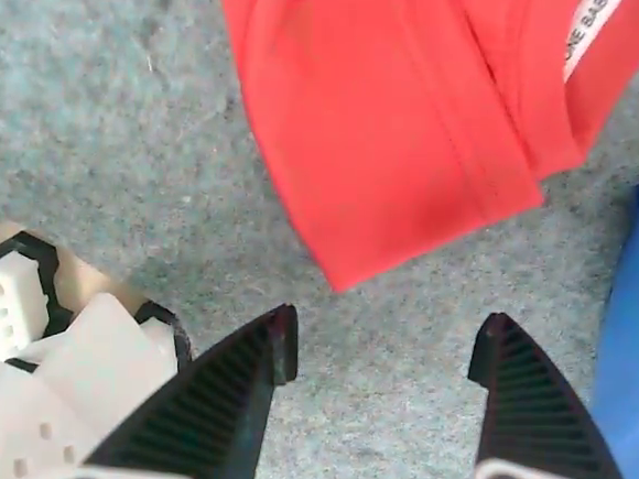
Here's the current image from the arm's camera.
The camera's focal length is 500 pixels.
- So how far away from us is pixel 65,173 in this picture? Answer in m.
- 0.175 m
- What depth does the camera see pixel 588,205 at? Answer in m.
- 0.177 m
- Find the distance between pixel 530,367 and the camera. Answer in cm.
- 10.3 cm
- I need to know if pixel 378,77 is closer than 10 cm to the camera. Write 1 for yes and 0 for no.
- 0
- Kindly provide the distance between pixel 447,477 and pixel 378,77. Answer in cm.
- 18.8 cm
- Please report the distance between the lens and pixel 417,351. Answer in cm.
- 20.6 cm
